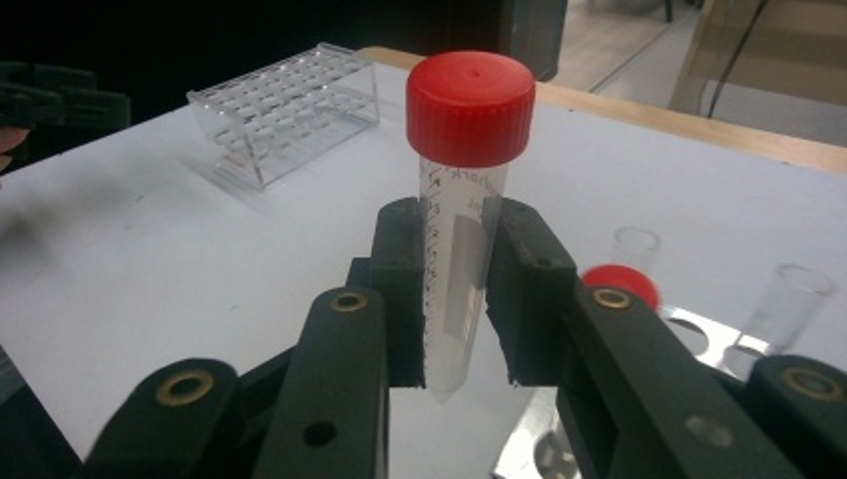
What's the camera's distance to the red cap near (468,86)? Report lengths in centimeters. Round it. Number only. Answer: 6
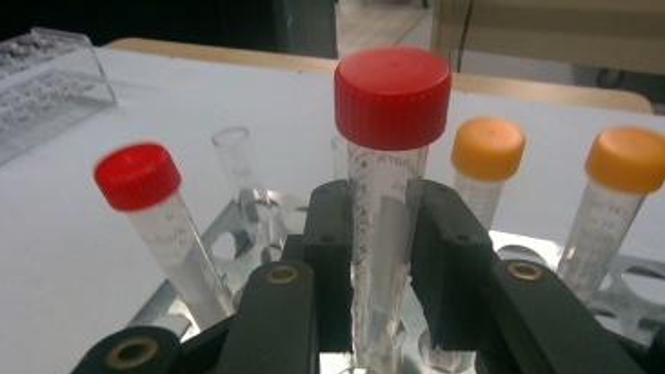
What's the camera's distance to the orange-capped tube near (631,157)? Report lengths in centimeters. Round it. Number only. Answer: 11
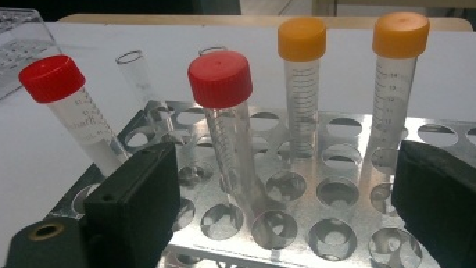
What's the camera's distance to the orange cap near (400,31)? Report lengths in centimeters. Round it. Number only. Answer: 11
